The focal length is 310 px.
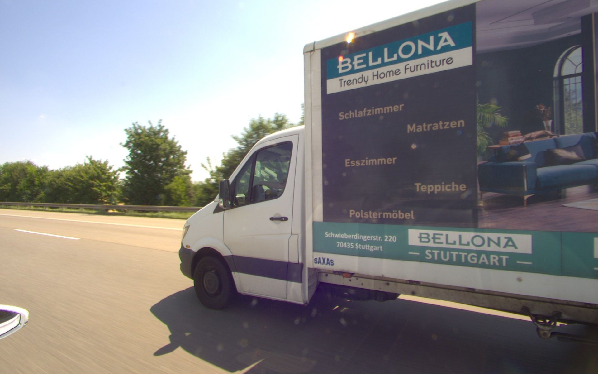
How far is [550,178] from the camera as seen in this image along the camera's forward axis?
213cm

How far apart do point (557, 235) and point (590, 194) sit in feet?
1.06

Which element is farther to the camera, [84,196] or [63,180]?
[63,180]

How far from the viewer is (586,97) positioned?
2.03m

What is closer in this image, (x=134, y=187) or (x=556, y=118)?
(x=556, y=118)

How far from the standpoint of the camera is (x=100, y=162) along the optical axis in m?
34.7

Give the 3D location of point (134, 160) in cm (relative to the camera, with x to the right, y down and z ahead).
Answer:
(-1466, -275, 2719)

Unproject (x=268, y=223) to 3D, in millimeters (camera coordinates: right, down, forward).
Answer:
(-367, 353, 3592)

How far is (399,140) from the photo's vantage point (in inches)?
104

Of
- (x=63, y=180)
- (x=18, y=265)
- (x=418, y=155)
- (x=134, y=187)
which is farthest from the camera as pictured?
(x=63, y=180)

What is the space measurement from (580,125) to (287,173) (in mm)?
2454

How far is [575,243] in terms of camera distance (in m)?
2.05

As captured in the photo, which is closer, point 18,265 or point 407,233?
point 407,233

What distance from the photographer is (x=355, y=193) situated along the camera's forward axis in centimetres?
305

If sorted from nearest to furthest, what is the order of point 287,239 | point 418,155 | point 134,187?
point 418,155, point 287,239, point 134,187

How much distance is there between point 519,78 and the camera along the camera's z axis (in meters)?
2.21

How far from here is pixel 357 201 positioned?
9.91ft

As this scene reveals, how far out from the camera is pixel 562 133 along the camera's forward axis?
6.91ft

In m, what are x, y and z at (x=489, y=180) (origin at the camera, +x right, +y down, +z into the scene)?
(1.44, -0.09, 2.31)

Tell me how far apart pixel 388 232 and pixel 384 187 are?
0.39m

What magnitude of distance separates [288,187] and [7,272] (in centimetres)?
663

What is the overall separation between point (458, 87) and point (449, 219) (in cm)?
101

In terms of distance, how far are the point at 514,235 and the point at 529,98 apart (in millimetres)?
955
